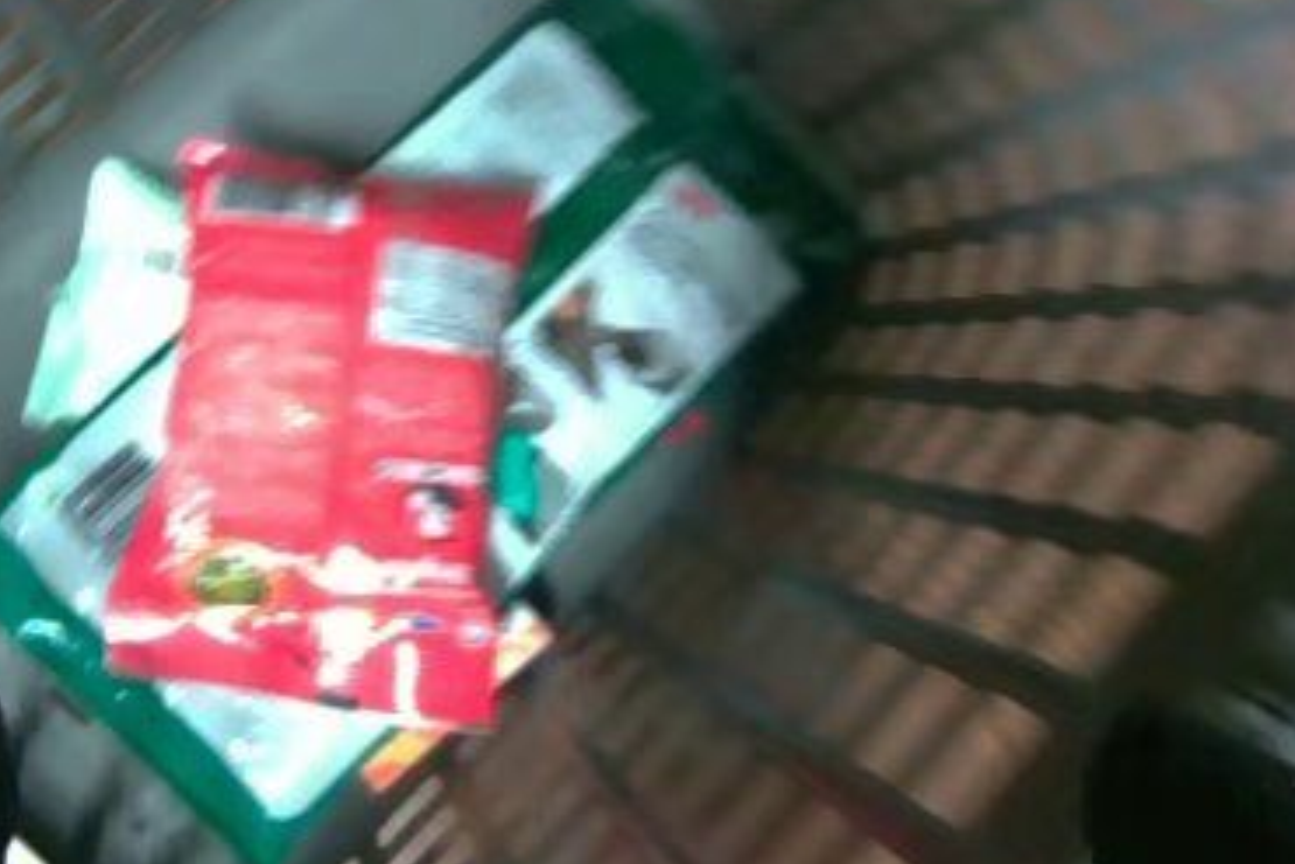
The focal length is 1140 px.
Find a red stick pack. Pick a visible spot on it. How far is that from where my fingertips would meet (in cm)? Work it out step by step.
Where the fingertips would meet: at (530, 757), depth ≈ 9.5 cm
Red stick pack: at (295, 585), depth ≈ 32.3 cm
Forward = object depth - fingertip depth = 32.3 - 9.5 = 22.8 cm
Right of the fingertips ≈ -6.9 cm
Down from the fingertips ≈ 3.2 cm
Total distance = sqrt(forward^2 + right^2 + down^2) = sqrt(22.8^2 + (-6.9)^2 + 3.2^2) = 24.0 cm
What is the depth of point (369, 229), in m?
0.333
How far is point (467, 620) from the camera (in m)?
0.328
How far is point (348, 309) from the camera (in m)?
0.330
